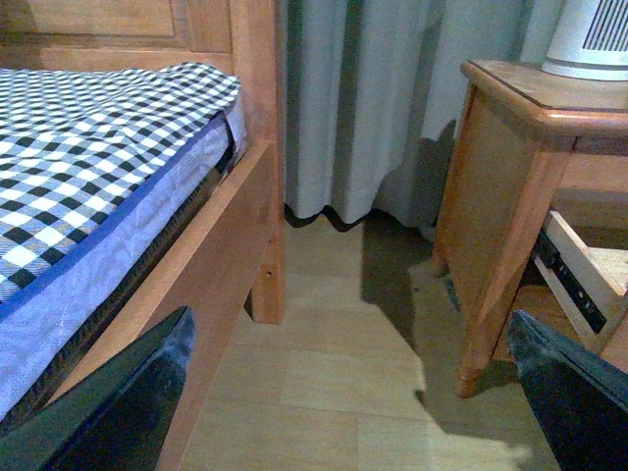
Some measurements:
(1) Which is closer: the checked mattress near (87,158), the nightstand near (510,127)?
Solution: The checked mattress.
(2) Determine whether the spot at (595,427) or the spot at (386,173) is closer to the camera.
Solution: The spot at (595,427).
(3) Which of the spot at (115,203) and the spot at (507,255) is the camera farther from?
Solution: The spot at (507,255).
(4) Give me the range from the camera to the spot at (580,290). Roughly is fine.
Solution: ~0.40 meters.
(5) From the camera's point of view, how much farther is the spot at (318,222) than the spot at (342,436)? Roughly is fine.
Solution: ~0.57 meters.
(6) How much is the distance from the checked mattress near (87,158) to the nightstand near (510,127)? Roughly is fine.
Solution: ~0.49 meters.
